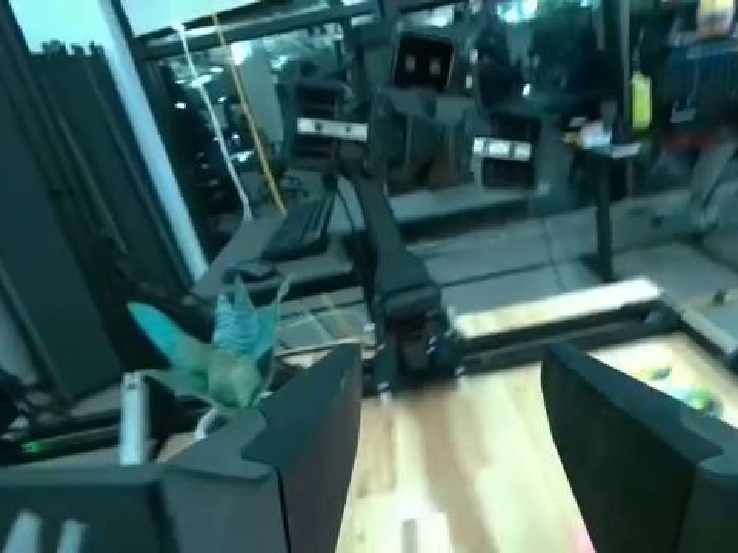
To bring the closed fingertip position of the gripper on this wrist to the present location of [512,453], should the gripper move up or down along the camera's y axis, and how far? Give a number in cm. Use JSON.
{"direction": "down", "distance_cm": 17.4}

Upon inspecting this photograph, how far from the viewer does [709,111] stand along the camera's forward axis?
191.7cm

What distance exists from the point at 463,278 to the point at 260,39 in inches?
81.83

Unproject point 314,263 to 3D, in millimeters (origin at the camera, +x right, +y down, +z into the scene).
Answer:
(-114, -29, 1083)

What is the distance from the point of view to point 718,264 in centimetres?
251.0

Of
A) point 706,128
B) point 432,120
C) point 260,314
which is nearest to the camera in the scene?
point 432,120

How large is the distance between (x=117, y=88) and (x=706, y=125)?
3276 millimetres

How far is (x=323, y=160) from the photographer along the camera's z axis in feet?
1.197

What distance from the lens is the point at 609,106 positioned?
2493 millimetres

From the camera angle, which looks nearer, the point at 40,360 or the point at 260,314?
the point at 260,314

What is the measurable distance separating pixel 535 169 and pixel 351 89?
0.490 feet

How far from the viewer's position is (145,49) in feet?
11.109

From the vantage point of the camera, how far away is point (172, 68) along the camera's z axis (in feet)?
11.271

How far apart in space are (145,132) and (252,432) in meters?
3.757

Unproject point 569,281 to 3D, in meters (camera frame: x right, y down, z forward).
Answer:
(1.138, 0.030, 2.715)

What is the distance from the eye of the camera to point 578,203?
3421 millimetres

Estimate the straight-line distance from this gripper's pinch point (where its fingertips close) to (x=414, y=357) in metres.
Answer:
0.569

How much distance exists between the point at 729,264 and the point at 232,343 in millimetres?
2853

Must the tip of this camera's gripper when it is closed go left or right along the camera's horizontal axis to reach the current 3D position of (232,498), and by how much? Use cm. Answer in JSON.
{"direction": "left", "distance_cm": 3.3}

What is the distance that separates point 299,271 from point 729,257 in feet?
8.535

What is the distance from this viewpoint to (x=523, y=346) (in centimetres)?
69.5

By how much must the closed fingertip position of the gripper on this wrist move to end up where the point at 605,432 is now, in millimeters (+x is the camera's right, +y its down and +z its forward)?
(17, 6, -33)

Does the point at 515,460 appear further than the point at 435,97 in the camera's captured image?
Yes

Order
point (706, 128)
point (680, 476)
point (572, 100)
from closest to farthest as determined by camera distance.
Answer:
point (680, 476)
point (706, 128)
point (572, 100)

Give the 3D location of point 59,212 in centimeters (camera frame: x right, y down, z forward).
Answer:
(-35.6, -7.4, 60.0)

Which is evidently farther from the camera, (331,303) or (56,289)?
(56,289)

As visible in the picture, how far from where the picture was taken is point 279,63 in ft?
11.154
